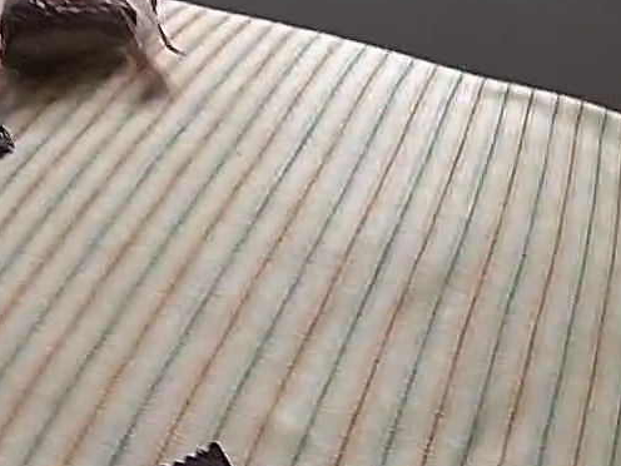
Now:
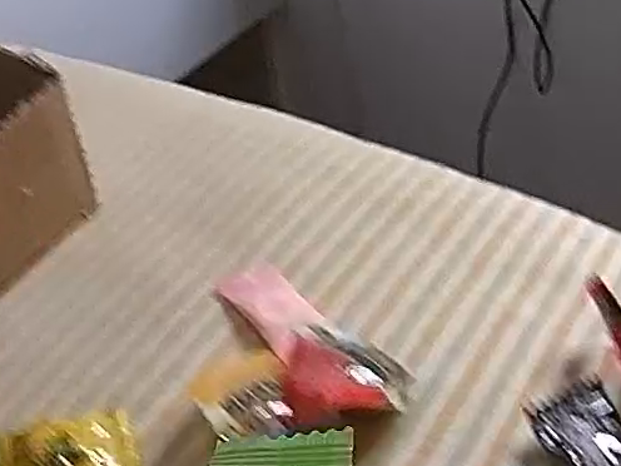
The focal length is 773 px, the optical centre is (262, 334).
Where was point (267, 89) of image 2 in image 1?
out of view
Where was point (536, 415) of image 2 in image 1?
out of view
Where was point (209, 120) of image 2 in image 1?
out of view
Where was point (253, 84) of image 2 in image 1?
out of view
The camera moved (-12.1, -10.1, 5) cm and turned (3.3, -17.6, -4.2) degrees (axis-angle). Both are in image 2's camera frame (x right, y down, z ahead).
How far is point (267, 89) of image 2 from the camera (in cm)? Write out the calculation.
Same point in image 1: out of view, so can't triangulate
Estimated depth ≈ 77.7 cm
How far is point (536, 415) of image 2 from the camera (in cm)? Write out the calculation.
Same point in image 1: out of view, so can't triangulate
Estimated depth ≈ 21.5 cm
